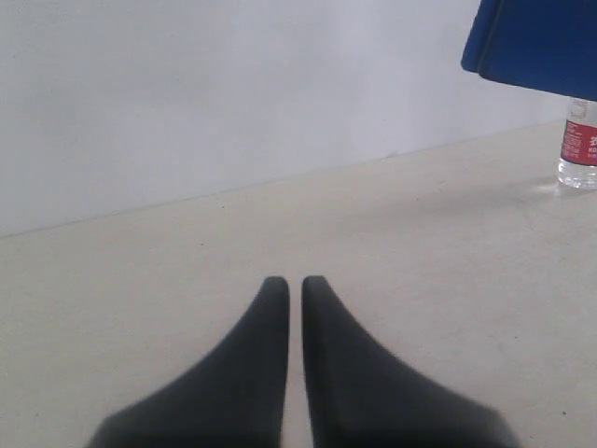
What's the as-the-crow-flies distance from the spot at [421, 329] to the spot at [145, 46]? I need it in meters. ~0.433 m
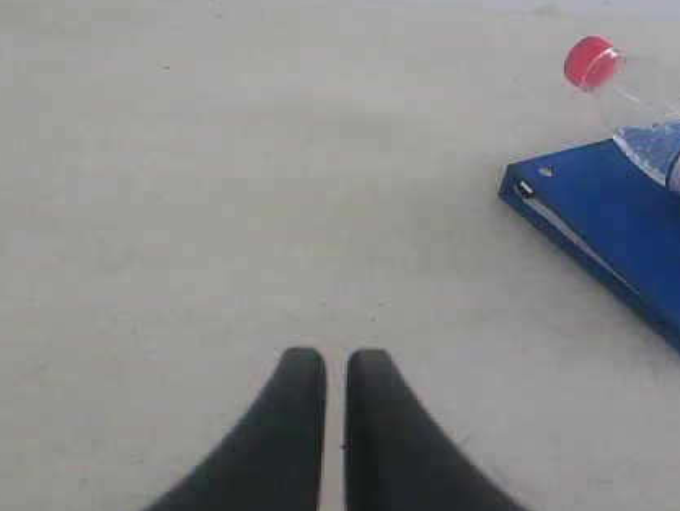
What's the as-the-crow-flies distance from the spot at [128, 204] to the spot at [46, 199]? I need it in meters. ~0.039 m
